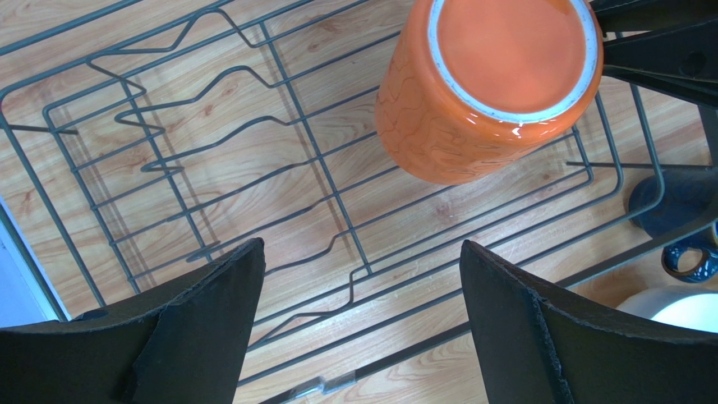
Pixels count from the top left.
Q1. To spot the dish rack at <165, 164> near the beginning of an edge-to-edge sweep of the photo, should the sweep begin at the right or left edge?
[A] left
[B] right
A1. [A] left

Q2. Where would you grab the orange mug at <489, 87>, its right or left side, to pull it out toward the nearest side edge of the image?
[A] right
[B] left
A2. [A] right

